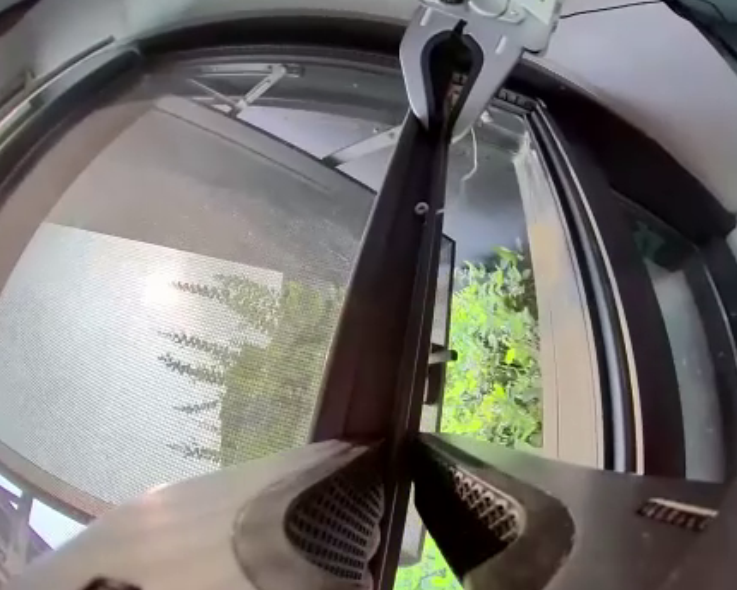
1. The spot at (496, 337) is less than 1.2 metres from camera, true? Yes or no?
Yes
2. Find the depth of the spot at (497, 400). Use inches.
Approximately 18 inches
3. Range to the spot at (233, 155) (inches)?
Approximately 19 inches
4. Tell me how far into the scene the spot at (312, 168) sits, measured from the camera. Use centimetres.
Approximately 51 centimetres
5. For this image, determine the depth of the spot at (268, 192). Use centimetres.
Approximately 49 centimetres
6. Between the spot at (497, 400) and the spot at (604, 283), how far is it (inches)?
Approximately 15 inches
